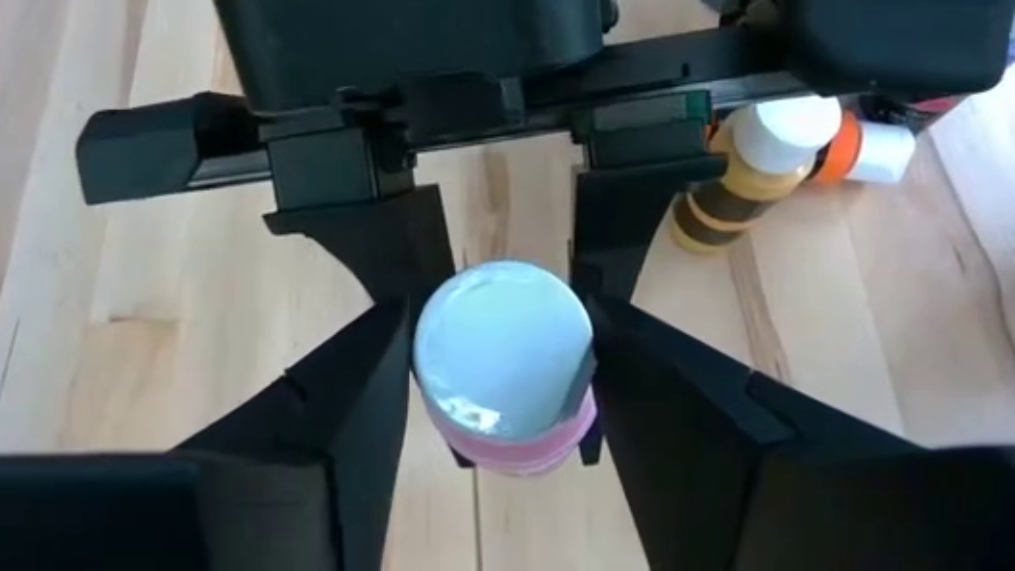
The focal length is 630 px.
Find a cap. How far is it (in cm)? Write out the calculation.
Position in the image: (502, 341)
Edge pixels: (414, 367), (594, 367)
Size in the image = 594 − 414 = 180 px
Actual size ≈ 2.7 cm
Depth = focal length × actual size / size in the image = 630 × 2.7 / 180 = 9.4 cm
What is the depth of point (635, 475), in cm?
8.8
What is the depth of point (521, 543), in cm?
24.4
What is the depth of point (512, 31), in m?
0.08
